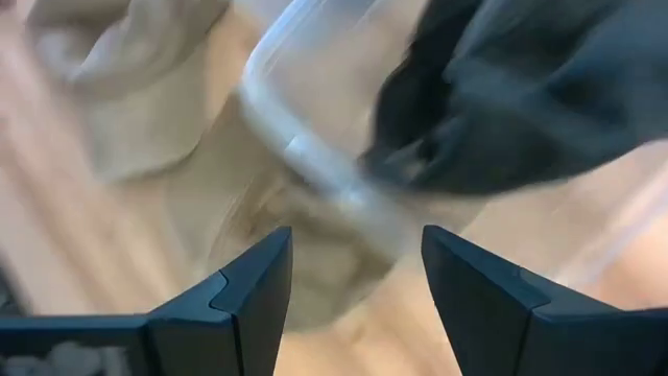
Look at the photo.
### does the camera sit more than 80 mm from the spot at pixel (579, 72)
Yes

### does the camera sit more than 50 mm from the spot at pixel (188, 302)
Yes

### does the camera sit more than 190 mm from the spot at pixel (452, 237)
No

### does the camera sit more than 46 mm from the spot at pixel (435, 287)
Yes

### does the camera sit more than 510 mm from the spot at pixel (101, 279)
No

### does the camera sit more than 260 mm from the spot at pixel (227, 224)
Yes

